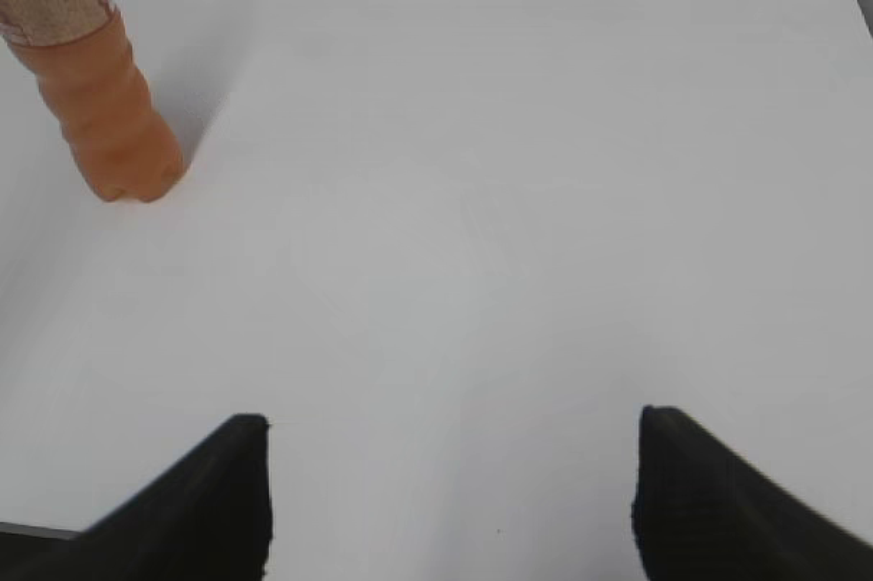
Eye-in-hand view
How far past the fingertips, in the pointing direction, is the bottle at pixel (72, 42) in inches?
12.1

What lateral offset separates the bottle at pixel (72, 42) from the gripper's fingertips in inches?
7.7 to the left

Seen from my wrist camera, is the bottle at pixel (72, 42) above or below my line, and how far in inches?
2.0 up

